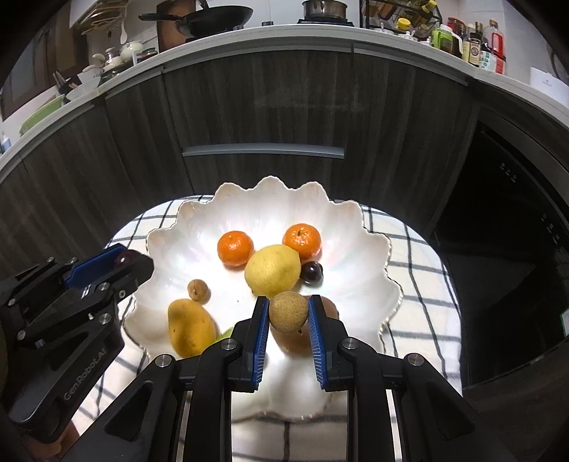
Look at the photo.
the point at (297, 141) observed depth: 63.7 cm
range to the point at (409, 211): 74.2 cm
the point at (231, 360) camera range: 6.9 cm
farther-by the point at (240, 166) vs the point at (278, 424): 57.7 cm
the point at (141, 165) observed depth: 77.2 cm
